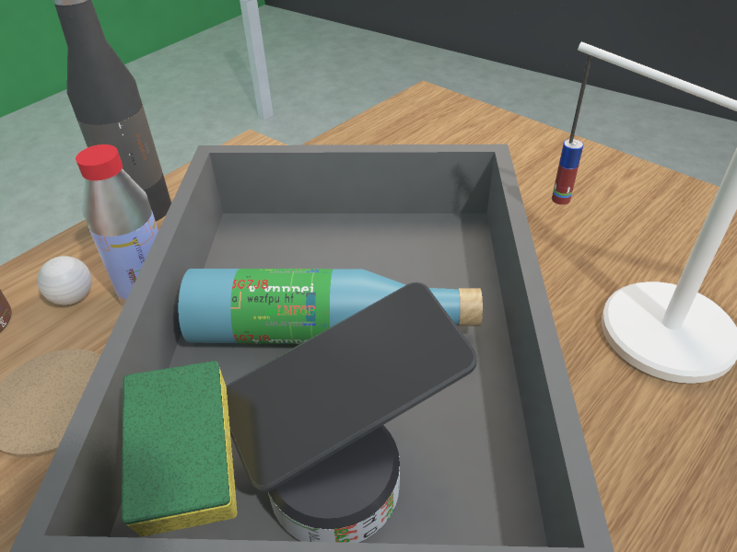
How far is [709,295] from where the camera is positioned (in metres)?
0.536

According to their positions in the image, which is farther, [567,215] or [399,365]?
[567,215]

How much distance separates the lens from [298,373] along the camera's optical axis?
39.8 centimetres

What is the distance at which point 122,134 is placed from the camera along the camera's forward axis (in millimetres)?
561

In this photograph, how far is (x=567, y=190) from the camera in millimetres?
465

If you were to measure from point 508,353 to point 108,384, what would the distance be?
0.294m

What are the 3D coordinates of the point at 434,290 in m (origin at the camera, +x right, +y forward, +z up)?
(0.052, 0.477, -0.011)

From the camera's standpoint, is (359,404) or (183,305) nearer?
(359,404)

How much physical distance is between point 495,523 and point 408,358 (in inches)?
4.58

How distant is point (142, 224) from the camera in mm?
484

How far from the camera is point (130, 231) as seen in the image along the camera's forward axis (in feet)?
1.569

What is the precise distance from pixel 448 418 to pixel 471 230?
8.78 inches

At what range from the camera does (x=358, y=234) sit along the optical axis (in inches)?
23.74

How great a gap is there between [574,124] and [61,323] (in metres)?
0.448

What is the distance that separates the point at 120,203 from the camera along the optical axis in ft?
1.526

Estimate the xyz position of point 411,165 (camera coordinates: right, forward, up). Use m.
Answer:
(0.041, 0.587, 0.107)

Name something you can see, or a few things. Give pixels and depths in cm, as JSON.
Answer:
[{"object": "sponge", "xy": [176, 449], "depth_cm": 33.9}, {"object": "coaster", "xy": [42, 400], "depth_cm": 46.1}, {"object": "ball", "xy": [64, 280], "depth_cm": 51.6}, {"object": "bottle", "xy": [116, 216], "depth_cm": 46.6}]

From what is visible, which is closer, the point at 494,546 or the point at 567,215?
the point at 494,546
